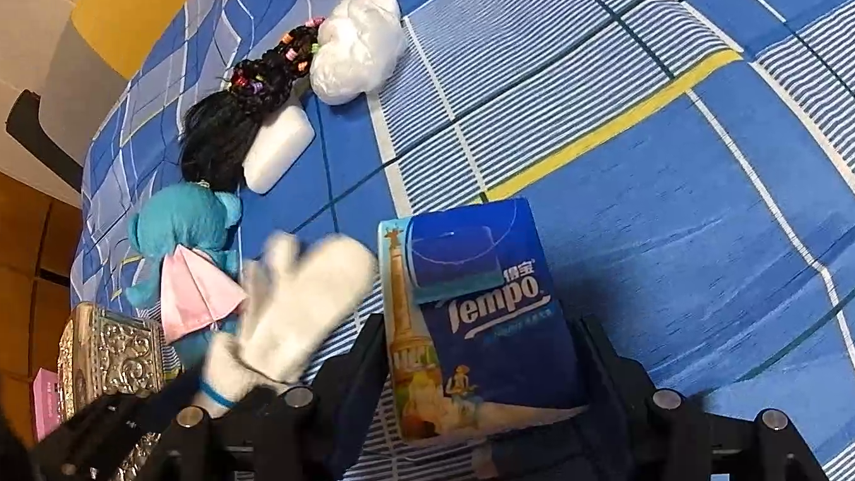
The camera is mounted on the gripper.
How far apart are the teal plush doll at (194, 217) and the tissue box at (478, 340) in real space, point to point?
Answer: ~218 millimetres
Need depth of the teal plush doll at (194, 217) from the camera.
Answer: ~207 millimetres
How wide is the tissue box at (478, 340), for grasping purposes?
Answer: ~51 millimetres
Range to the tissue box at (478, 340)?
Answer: ~103 millimetres
